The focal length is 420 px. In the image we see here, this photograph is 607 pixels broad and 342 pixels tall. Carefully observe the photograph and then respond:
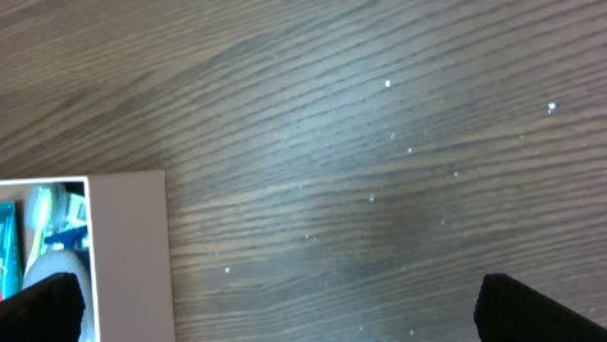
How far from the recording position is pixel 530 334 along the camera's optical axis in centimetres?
8.0

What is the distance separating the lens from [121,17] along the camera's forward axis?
339 mm

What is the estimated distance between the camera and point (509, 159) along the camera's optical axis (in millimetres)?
307

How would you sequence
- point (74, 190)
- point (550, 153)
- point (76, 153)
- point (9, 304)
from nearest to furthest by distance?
point (9, 304) < point (550, 153) < point (74, 190) < point (76, 153)

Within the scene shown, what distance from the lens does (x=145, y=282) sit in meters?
0.30

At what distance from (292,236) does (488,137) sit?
0.530 ft

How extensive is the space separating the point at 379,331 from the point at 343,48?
216 mm

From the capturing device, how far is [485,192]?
0.31 meters

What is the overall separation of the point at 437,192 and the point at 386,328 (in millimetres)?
108

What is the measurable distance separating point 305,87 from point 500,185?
15.8 centimetres

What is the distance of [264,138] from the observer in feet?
1.08

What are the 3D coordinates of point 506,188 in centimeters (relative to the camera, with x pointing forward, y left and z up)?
(30.8, -14.4, -1.2)

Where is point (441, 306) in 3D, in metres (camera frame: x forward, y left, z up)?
(0.317, -0.100, -0.099)

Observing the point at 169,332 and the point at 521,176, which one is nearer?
the point at 521,176

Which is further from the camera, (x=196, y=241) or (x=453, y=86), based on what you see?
(x=196, y=241)

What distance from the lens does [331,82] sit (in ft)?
1.05

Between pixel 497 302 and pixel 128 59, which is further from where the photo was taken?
pixel 128 59

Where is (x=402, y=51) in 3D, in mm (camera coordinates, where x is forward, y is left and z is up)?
(312, -74, 90)

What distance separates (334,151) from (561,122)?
0.16 meters

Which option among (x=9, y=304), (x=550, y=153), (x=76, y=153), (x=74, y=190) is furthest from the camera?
(x=76, y=153)

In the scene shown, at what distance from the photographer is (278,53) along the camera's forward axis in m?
0.32

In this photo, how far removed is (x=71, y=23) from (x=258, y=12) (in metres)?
0.17

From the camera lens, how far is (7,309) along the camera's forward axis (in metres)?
0.07
